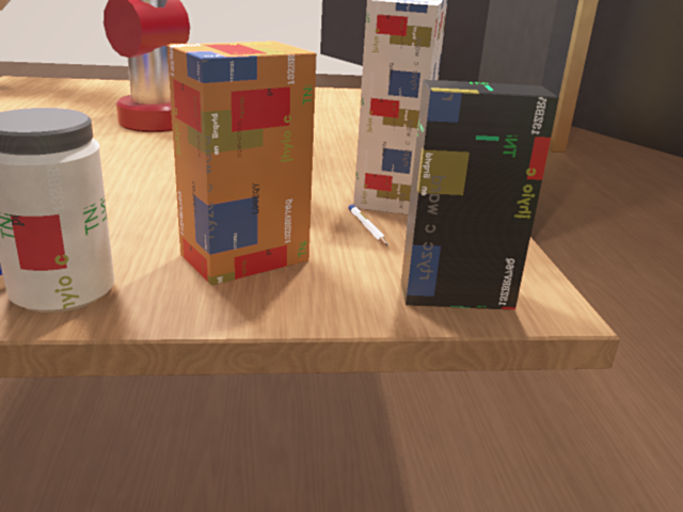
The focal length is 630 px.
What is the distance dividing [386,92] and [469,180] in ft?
0.66

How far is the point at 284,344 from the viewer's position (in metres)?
0.44

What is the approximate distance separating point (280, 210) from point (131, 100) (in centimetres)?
49.2

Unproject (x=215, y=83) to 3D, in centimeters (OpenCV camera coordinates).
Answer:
(-8.7, -11.9, 43.6)

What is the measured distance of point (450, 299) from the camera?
48.7 centimetres

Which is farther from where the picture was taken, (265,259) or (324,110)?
(324,110)

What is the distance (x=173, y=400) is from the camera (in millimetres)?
1366

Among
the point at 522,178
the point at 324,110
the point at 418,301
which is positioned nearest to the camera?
the point at 522,178

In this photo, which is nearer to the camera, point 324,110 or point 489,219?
point 489,219

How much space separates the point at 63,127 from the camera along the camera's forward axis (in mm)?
409

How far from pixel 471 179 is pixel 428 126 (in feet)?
0.16

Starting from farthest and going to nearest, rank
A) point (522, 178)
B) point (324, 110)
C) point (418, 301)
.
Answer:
point (324, 110)
point (418, 301)
point (522, 178)

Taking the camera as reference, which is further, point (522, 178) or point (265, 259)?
point (265, 259)

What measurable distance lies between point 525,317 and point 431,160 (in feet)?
0.48

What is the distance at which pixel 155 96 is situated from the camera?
0.88 metres

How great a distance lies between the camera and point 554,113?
1.394ft

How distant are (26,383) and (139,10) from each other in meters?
0.94

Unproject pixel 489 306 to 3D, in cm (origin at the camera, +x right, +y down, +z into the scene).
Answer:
(11.5, 3.9, 49.1)

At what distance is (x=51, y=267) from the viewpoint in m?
0.43

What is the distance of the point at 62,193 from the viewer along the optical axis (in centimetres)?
41.5

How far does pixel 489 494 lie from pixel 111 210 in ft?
2.93

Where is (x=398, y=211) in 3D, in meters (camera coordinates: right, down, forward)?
(0.059, -0.046, 0.659)

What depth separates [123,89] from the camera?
3.667 ft
